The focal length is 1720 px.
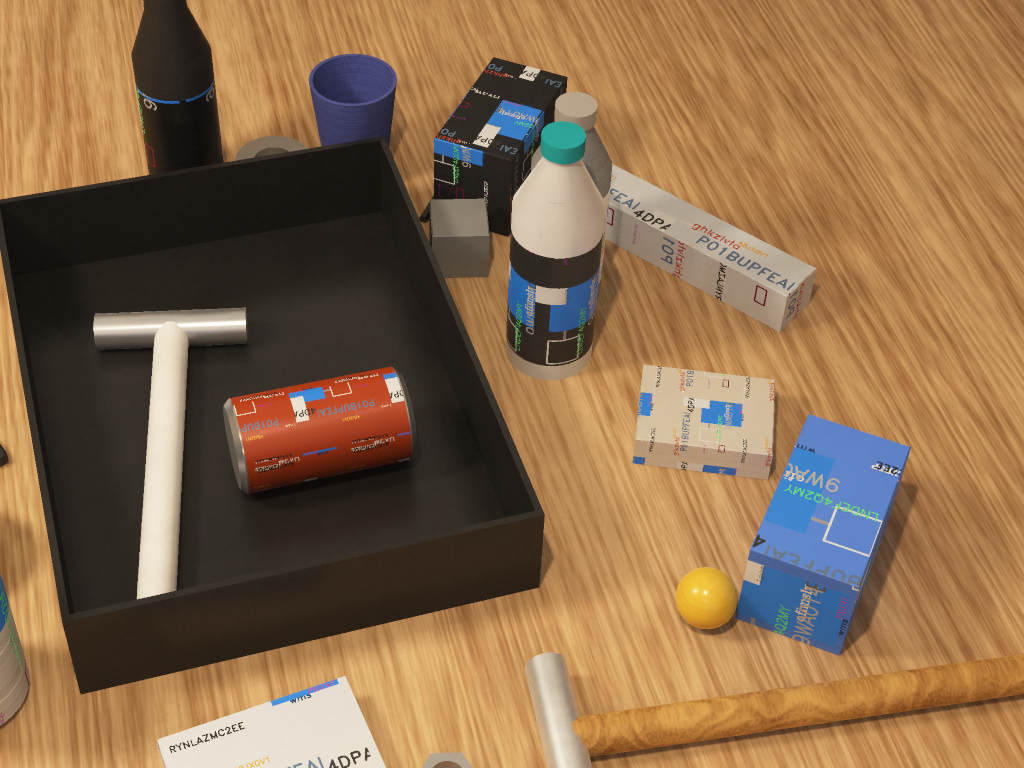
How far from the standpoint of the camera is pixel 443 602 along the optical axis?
111.5cm

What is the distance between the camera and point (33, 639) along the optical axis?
1094 mm

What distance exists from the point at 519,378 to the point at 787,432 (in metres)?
0.20

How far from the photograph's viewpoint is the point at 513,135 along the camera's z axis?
4.414ft

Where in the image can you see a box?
[495, 137]

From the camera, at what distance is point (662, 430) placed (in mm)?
1203

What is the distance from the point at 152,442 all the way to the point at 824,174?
24.32 inches

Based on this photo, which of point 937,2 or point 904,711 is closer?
point 904,711

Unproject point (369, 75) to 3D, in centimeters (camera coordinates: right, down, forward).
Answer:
(-11.5, -25.0, 139.2)

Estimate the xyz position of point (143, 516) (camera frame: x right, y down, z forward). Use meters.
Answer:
(-0.244, 0.088, 1.138)

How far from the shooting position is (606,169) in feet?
4.08

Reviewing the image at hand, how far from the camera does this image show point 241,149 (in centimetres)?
141.7

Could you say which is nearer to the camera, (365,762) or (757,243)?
(365,762)

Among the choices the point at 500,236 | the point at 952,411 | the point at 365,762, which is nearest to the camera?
the point at 365,762

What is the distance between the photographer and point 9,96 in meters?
1.49

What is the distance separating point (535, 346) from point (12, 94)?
0.56m

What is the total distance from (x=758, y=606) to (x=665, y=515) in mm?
108

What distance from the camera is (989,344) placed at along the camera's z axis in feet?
4.31

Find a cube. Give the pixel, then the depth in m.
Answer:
[460, 237], 1.314 m
